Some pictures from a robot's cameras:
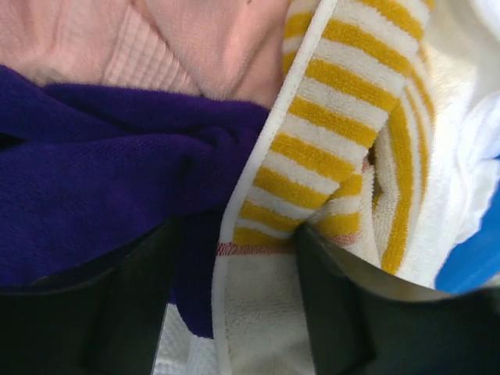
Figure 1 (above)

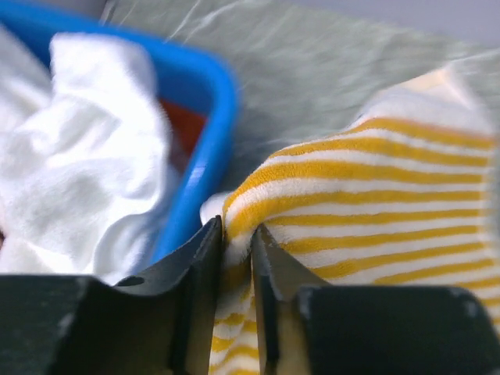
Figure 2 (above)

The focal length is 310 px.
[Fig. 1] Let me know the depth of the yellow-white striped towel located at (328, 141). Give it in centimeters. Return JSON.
{"value_cm": 11.4}
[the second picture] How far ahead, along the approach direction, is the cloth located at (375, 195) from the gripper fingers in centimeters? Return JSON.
{"value_cm": 4.4}
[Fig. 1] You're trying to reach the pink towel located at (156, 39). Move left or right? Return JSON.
{"value": "left"}
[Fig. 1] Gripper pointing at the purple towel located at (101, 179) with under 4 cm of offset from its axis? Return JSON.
{"value": false}
